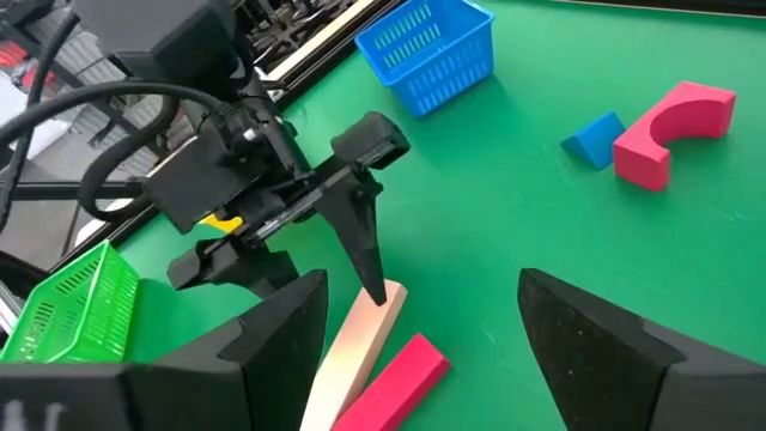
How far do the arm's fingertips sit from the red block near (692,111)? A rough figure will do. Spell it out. twenty-three centimetres
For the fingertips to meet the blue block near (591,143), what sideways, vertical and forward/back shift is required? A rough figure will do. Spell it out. thirteen centimetres to the right, one centimetre up and seventeen centimetres forward
